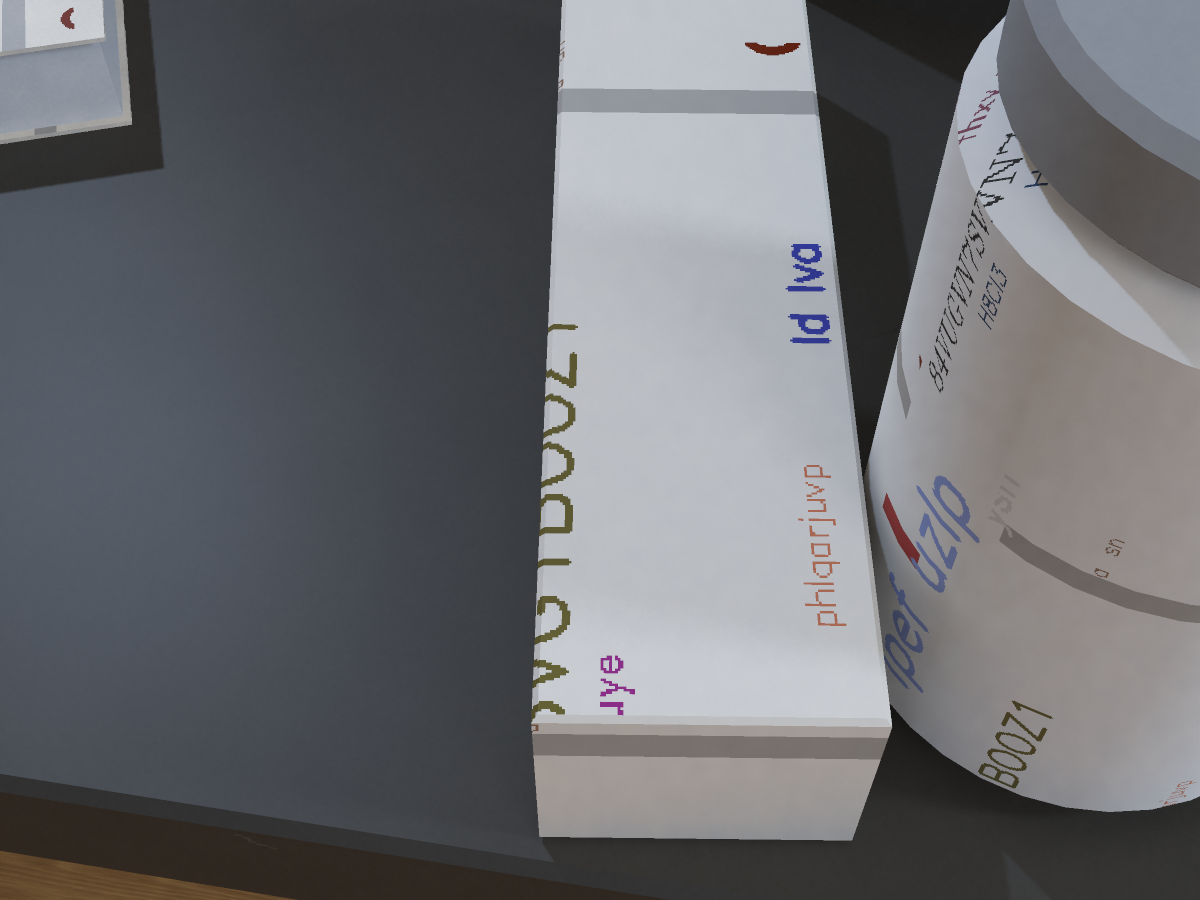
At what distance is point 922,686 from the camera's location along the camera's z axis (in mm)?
209

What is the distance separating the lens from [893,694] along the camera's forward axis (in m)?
0.218

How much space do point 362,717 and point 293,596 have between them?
25mm

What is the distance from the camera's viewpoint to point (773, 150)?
247 millimetres

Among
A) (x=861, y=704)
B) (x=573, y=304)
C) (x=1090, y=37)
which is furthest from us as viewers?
(x=573, y=304)

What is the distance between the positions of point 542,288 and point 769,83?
0.186 ft

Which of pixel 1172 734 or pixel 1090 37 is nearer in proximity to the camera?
pixel 1090 37

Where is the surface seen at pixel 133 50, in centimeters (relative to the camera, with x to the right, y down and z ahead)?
(-10.1, -8.7, 32.1)

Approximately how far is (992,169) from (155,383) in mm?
165

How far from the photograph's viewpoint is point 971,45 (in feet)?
1.062

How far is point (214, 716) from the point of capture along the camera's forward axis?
225mm

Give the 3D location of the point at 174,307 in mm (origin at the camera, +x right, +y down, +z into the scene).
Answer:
(-79, -27, 276)

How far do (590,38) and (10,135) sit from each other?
12.5 cm

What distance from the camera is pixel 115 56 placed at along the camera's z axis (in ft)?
1.025

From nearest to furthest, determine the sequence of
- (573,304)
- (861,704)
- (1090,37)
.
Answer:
1. (1090,37)
2. (861,704)
3. (573,304)

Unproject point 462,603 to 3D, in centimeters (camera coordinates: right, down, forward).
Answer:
(-2.2, 2.5, 23.7)

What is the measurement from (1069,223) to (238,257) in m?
0.181

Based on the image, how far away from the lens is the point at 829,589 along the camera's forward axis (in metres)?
0.195

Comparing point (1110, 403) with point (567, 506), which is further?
point (567, 506)

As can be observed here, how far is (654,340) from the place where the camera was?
0.727 feet

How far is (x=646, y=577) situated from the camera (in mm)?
196

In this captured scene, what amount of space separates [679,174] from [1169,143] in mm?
120
